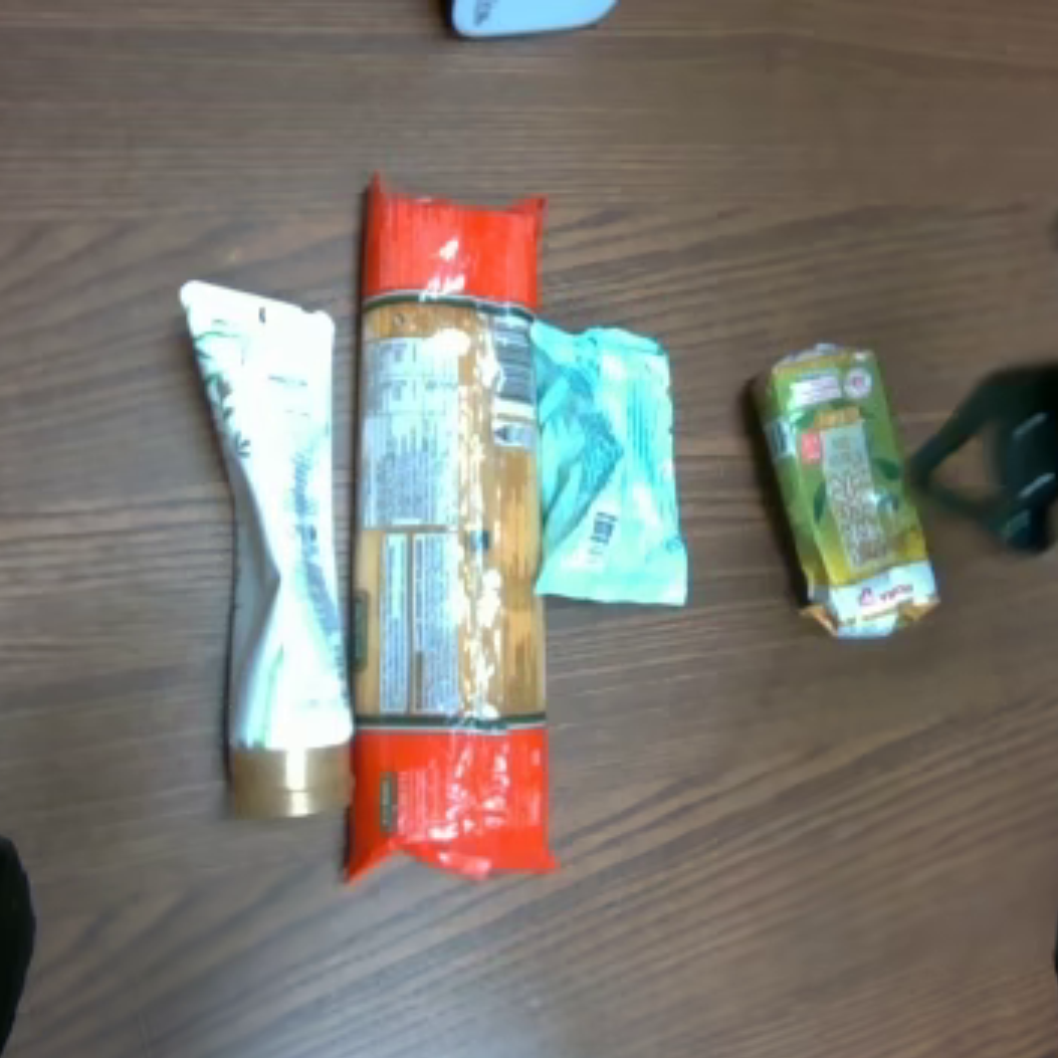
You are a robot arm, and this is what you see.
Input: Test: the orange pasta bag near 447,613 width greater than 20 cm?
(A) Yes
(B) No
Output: (B)
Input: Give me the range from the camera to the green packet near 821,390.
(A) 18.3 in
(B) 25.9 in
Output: (A)
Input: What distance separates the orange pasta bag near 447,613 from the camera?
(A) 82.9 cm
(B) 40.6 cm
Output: (B)
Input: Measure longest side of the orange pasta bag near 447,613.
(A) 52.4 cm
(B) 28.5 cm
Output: (B)
